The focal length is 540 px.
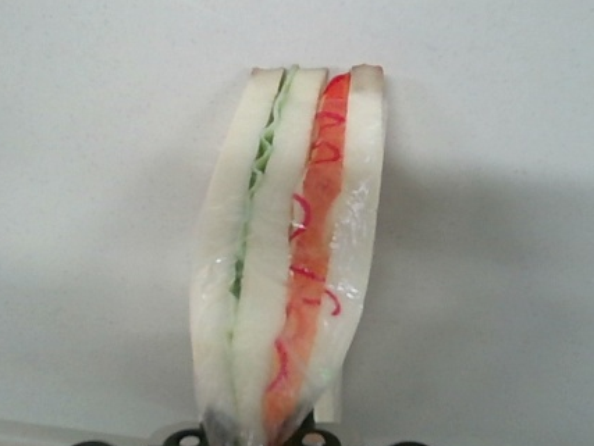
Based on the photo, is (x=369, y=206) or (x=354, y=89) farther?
(x=354, y=89)

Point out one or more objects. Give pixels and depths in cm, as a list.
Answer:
- tray (555, 164): 19.7 cm
- sandwich (291, 261): 14.3 cm

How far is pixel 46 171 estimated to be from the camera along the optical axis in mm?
210

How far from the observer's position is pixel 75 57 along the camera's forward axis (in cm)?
19.8

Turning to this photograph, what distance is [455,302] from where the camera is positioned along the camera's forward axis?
0.214 m

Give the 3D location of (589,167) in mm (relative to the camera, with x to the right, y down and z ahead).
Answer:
(108, -21, 197)

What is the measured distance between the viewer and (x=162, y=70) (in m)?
0.197

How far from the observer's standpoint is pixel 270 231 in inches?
5.83

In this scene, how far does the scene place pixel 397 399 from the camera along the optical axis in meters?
0.228

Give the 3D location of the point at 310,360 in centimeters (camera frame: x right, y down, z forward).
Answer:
(0.3, 3.3, 13.1)

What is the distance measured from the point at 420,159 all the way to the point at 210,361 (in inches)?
4.42

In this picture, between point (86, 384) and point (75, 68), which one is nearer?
point (75, 68)

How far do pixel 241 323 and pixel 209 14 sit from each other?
0.115 m

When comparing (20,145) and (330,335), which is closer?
(330,335)

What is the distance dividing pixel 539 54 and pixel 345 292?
116 millimetres

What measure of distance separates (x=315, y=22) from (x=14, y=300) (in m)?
0.166

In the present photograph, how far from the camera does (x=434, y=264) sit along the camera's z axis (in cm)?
21.0

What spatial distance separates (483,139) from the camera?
0.644 ft
